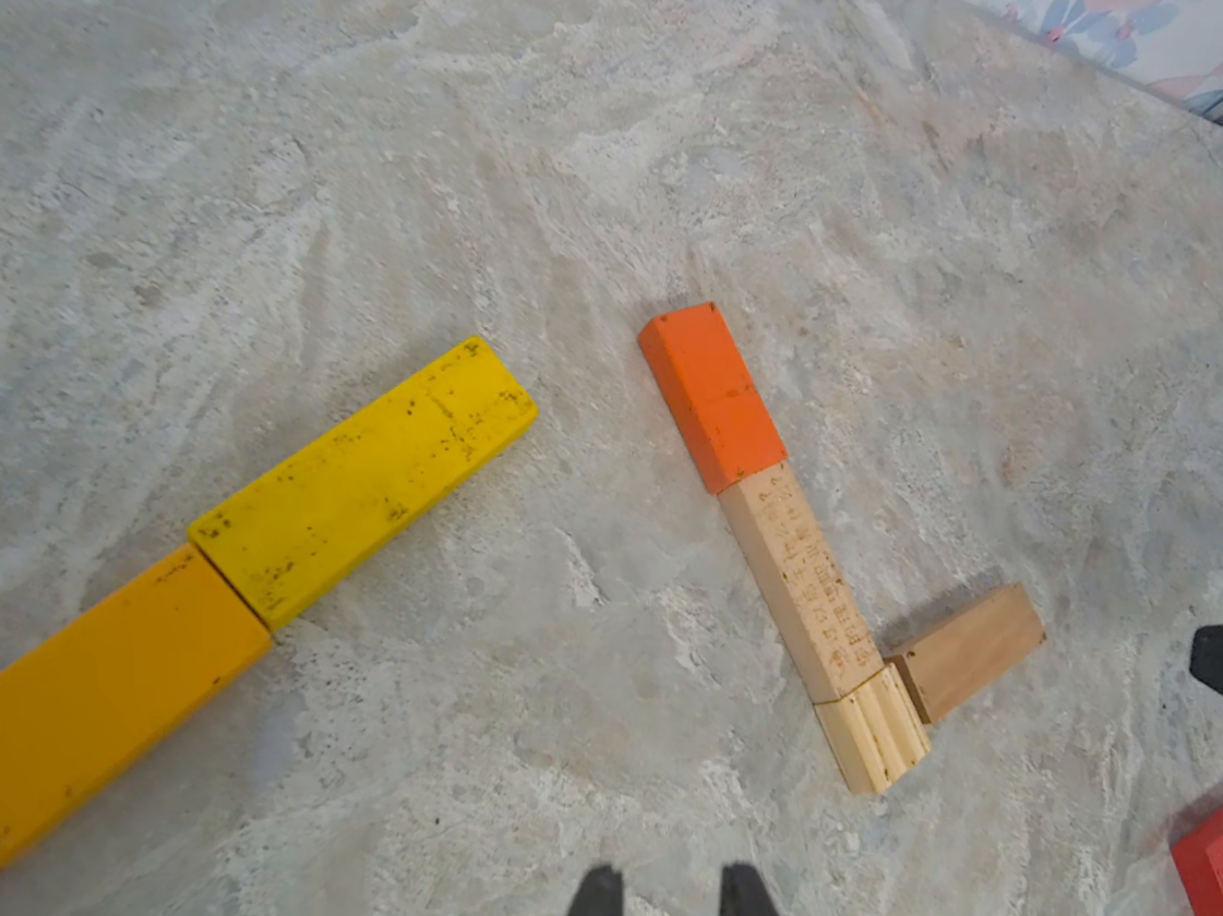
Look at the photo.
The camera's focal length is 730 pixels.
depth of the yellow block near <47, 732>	14.8 centimeters
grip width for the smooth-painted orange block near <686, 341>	3.1 centimeters
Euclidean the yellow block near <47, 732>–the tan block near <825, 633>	20.1 centimeters
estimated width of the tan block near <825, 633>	2.8 centimeters
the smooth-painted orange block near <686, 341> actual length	5.9 centimeters
